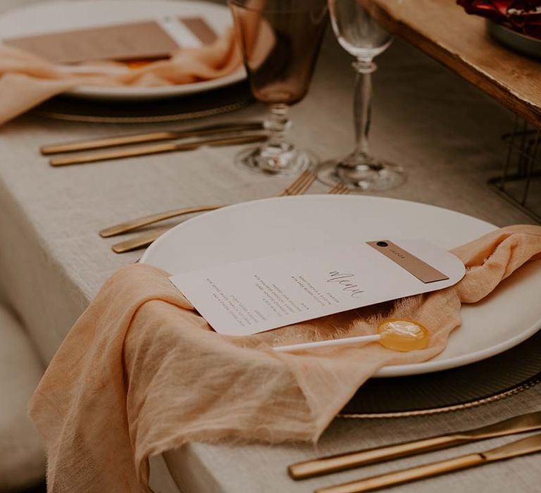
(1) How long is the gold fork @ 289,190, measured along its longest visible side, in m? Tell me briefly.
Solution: About 0.194 m, I think.
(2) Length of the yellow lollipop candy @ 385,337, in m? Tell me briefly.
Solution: Estimated 0.097 m.
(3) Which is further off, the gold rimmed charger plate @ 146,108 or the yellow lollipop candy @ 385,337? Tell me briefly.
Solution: The gold rimmed charger plate, I'd say.
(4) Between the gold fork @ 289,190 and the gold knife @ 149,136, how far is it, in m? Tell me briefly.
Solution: roughly 0.162 m
